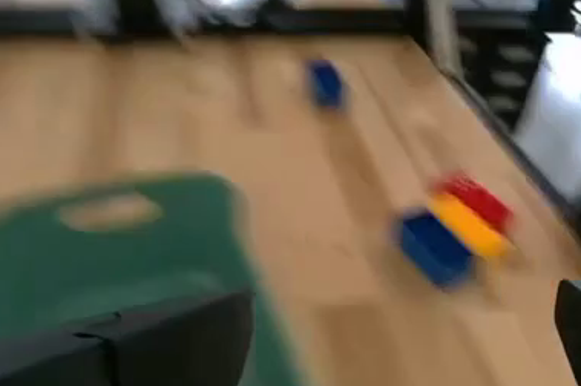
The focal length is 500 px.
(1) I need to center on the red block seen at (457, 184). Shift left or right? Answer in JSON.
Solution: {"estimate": "right"}
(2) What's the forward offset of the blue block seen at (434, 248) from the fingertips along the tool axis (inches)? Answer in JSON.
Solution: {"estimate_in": 9.6}
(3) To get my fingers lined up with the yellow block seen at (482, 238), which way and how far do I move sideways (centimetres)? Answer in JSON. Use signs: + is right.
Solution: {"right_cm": 8.2}
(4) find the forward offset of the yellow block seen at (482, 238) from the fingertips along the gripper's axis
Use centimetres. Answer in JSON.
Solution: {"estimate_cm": 25.2}
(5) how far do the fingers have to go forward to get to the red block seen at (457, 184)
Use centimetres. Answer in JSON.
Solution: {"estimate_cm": 31.0}
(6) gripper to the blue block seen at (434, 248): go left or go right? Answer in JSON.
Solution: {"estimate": "right"}
